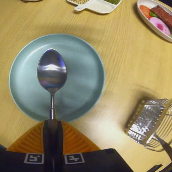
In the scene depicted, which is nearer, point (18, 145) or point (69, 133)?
point (18, 145)

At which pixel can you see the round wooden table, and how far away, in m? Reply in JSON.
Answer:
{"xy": [131, 61], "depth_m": 0.256}

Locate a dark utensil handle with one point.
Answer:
(166, 148)

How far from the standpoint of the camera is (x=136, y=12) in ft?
0.950

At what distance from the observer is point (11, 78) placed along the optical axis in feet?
0.710

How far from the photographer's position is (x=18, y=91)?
22.5cm

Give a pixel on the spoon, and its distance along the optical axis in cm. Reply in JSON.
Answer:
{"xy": [52, 71], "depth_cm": 14.6}

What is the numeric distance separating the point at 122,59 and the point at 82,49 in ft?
0.313

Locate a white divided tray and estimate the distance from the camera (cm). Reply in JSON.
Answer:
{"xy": [97, 5], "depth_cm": 27.4}

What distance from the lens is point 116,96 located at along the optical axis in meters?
0.244

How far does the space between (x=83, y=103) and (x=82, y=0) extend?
0.340 meters

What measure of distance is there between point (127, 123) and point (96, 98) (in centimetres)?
10.0

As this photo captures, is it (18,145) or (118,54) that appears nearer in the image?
(18,145)

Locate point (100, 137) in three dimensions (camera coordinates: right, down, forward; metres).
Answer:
(0.037, 0.126, 0.232)

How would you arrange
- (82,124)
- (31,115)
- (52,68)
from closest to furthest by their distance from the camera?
(52,68) → (31,115) → (82,124)

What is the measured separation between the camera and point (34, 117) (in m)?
0.209

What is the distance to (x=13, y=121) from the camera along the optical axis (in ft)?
0.751

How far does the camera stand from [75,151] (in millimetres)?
81

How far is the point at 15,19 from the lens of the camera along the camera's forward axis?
0.270 metres

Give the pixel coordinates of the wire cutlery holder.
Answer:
[156,123]

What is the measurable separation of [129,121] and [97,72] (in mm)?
141

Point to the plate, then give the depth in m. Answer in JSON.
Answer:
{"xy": [80, 86], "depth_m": 0.238}

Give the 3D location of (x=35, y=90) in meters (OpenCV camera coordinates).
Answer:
(-0.107, 0.013, 0.234)
